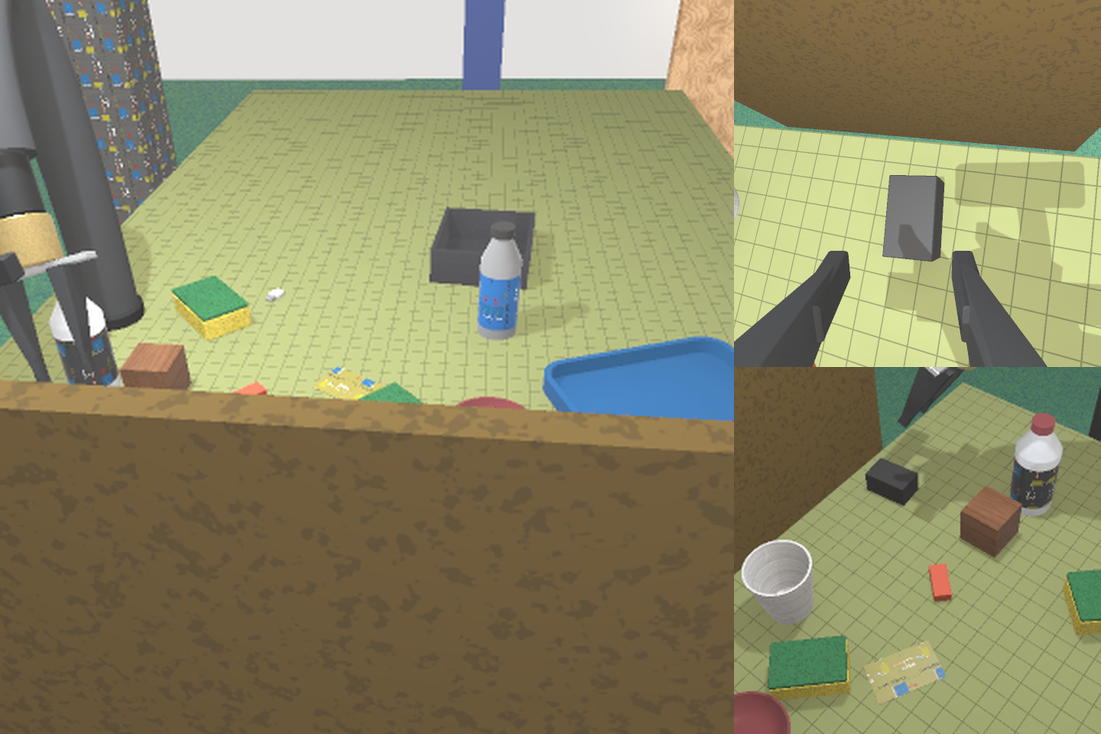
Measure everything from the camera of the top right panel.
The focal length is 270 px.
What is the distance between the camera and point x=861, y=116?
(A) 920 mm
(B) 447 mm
A
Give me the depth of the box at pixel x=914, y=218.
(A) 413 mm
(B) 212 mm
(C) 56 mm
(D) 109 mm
B
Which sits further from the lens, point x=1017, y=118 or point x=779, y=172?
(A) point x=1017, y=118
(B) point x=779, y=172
A
